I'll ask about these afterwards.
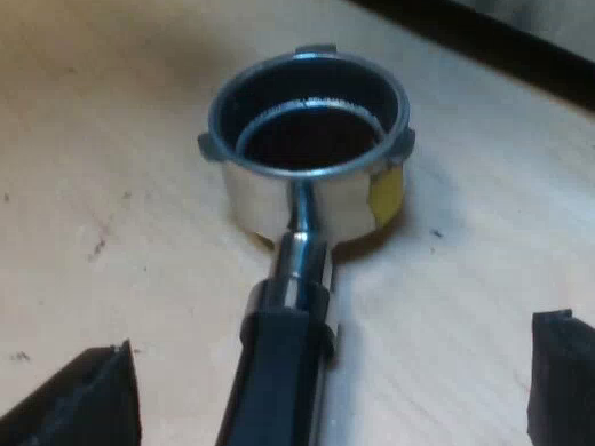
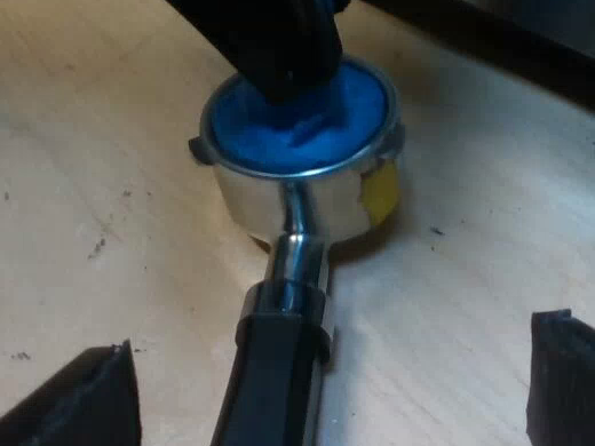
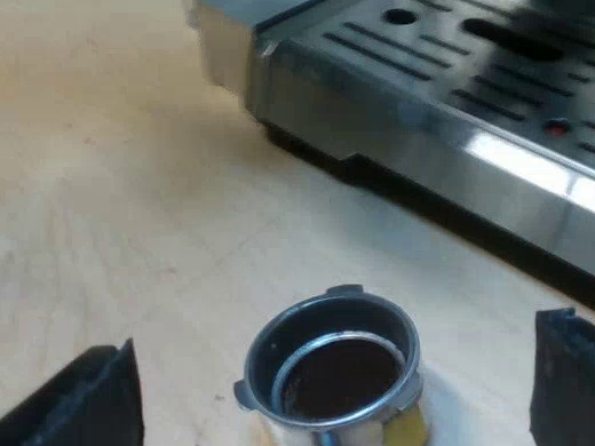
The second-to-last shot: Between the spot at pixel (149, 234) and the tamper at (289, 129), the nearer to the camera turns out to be the tamper at (289, 129).
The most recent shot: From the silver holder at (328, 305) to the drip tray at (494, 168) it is 9.3 cm.
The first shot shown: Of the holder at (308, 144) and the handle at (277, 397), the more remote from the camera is the holder.
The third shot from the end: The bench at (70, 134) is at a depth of 26.2 cm.
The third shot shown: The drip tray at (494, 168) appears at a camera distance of 28.3 cm.
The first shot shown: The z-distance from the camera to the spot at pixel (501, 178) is 24.0 cm.
